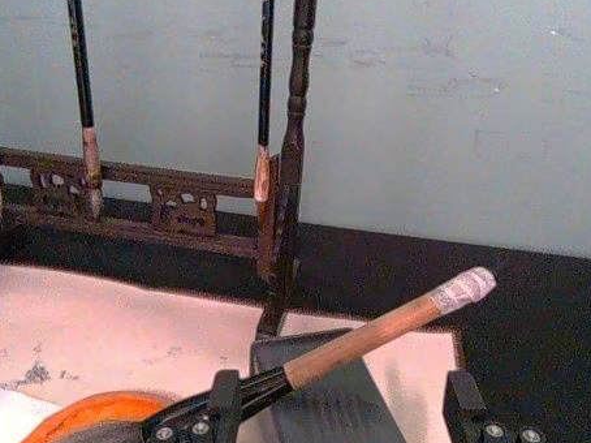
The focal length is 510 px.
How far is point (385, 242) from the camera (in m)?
0.509
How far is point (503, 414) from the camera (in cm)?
32.5
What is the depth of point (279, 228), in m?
0.343
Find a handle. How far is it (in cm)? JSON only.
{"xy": [474, 283], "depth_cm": 25.8}
